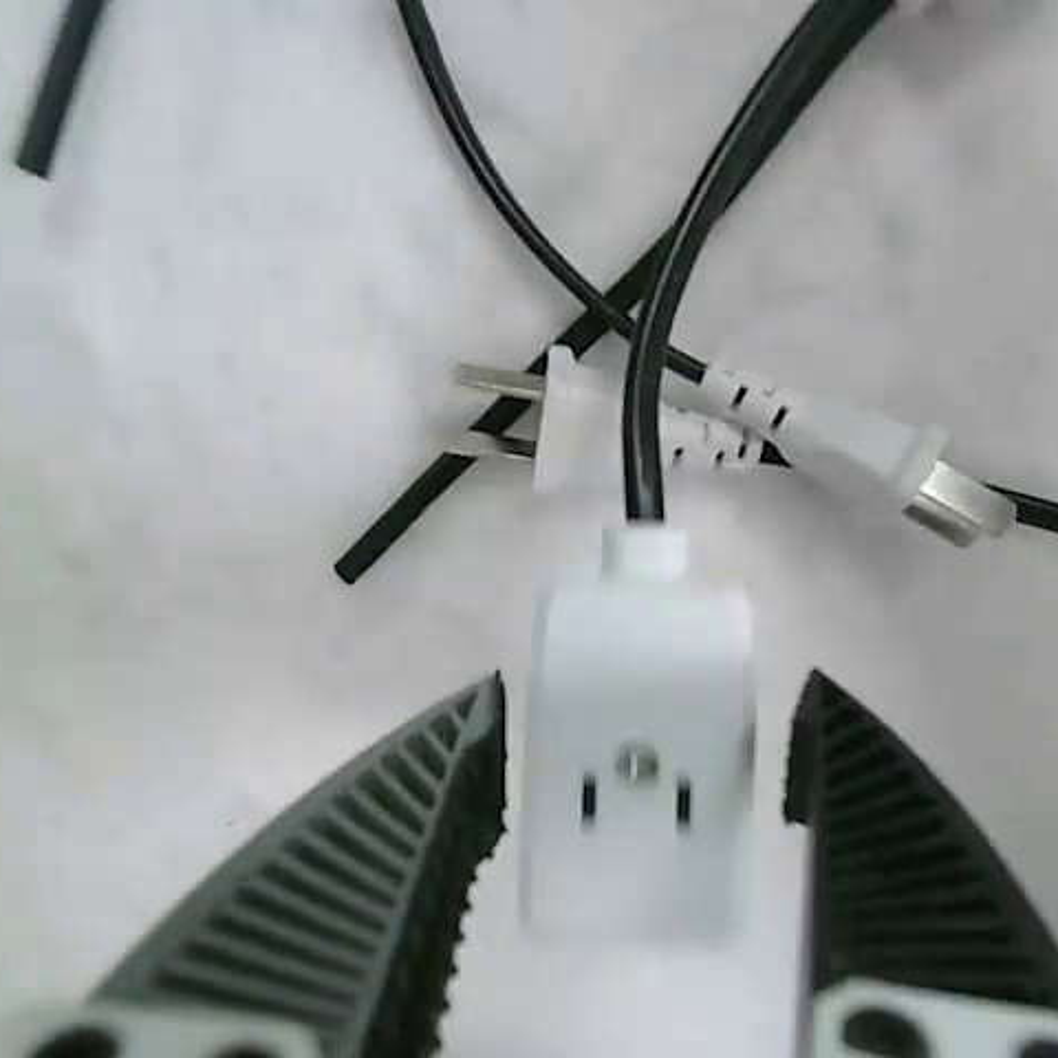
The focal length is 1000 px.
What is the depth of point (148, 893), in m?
0.202
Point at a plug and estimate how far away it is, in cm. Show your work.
Location: (638, 759)
Opposite edges: (631, 936), (648, 525)
Apparent size = √((648 − 631)² + (936 − 525)²) = 411 px
Physical size ≈ 5.1 cm
Depth = focal length × physical size / apparent size = 1000 × 5.1 / 411 = 12.4 cm
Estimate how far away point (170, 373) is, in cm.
16.5
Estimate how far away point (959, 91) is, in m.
0.147
